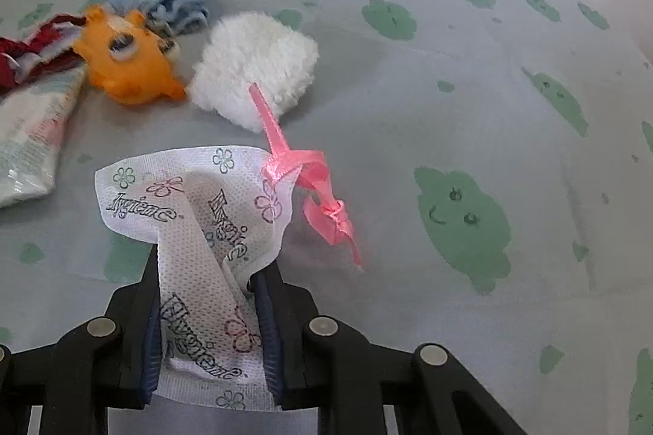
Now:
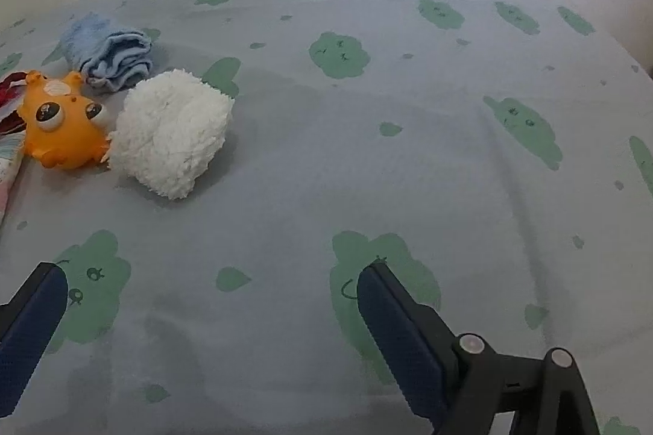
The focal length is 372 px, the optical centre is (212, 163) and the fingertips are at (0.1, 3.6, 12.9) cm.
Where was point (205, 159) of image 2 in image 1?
[296, 93]
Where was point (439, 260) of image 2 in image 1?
[504, 196]
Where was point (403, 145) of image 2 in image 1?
[459, 100]
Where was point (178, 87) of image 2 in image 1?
[265, 24]
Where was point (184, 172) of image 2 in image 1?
[276, 104]
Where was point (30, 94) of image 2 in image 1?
[91, 29]
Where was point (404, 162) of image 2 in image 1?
[463, 114]
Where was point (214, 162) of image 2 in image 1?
[303, 97]
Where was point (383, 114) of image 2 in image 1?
[438, 73]
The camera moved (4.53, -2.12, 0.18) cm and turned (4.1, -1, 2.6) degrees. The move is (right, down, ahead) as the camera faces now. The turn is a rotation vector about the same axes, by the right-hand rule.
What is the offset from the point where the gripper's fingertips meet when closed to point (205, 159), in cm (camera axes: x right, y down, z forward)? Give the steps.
In image 1: (296, 93)
Lens distortion: small
With the camera's turn undone = (296, 93) rotated by (-4.1, 1, -2.6) degrees = (299, 116)
Shift in x = 299 - 205 = 94 px
Pixels from centre = 299 - 212 = 87 px
Depth = (focal length · move right - pixels from centre · move ahead) / shift = (372 · 4.53 - 87 · 0.18) / 94 = (1685.16 - 15.66) / 94 = 1669.5 / 94 = 17.8 cm
Right of the camera = (x - centre x) · depth / focal length = (205 - 212) · 17.8 / 372 = -0.3 cm
Down from the camera = (y - centre y) · depth / focal length = (159 - 163) · 17.8 / 372 = -0.2 cm
From the fingertips = (right, down, depth) - fingertips = (-0.3, -0.2, 17.8) - (0.1, 3.6, 12.9) = (-0.4, -3.8, 4.9) cm
Would the fingertips close on that exact spot? no
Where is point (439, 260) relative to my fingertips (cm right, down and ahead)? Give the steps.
In image 1: (504, 196)
Lens distortion: too large to triangulate
Depth ≈ 12.9 cm
Right of the camera ≈ 9.4 cm
Down from the camera ≈ 4.0 cm
From the fingertips = (right, down, depth) - fingertips = (9.4, 4.0, 12.9) - (0.1, 3.6, 12.9) = (9.3, 0.4, 0.0) cm
Would the fingertips close on that exact spot? no
